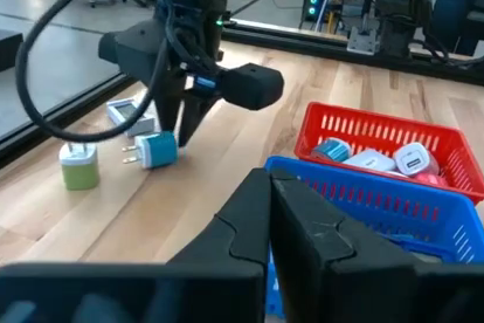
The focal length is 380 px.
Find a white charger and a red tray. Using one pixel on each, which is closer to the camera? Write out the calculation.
White charger: pixel (415, 160), depth ≈ 35.0 cm
Red tray: pixel (366, 129), depth ≈ 39.3 cm
Compare the depths: 35.0 < 39.3
Closer: white charger
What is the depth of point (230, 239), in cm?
6.4
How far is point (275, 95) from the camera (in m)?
0.348
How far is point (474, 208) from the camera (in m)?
0.265
